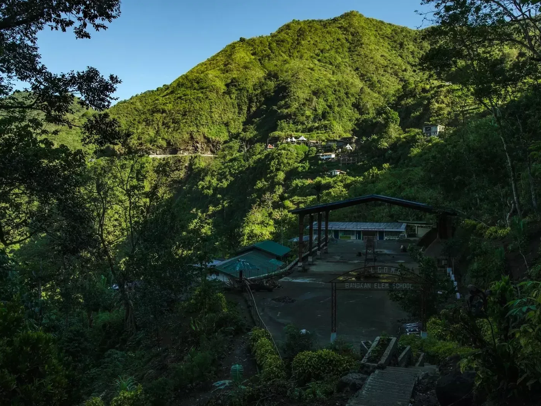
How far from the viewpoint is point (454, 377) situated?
14.1 feet

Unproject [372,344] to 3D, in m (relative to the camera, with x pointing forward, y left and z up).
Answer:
(7.27, -1.82, -2.51)

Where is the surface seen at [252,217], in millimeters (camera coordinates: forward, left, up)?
(51517, 2223, -1873)

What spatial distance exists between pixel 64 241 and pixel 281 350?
514cm

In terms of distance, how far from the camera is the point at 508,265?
42.1ft

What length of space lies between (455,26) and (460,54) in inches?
39.7

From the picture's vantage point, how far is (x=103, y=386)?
34.1 feet

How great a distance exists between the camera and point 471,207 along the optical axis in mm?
21779

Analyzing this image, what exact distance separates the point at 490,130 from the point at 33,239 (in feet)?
74.5

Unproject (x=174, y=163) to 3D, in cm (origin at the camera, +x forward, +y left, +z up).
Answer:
(2167, 502, 205)

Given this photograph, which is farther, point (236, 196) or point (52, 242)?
point (236, 196)

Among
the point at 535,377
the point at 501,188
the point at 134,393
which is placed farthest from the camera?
the point at 501,188

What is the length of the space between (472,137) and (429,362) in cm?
1598

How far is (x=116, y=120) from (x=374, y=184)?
38.9m

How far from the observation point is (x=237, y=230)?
44539 millimetres

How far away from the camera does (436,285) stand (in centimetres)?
1120

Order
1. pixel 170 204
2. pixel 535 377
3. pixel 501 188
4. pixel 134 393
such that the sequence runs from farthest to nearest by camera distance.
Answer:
1. pixel 501 188
2. pixel 170 204
3. pixel 134 393
4. pixel 535 377

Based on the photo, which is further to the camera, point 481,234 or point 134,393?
point 481,234

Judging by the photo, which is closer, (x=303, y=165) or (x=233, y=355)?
(x=233, y=355)

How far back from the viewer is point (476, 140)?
60.8 feet

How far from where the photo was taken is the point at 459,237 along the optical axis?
19.6 metres

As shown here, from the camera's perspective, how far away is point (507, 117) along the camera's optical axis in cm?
1576

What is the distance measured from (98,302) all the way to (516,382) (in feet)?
74.0
